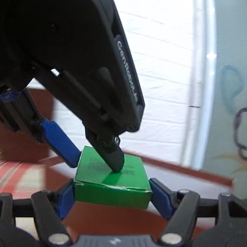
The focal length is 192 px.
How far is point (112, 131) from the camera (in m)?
0.12
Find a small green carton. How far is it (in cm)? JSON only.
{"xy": [111, 187], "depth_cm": 12.2}
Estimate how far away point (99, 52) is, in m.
0.07
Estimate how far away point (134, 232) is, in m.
0.20
